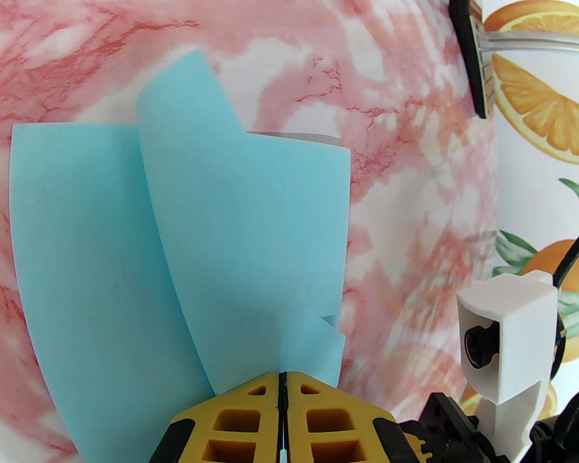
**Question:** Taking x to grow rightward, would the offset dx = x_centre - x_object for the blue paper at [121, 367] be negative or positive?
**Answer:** positive

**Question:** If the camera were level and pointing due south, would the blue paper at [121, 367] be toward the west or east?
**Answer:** east

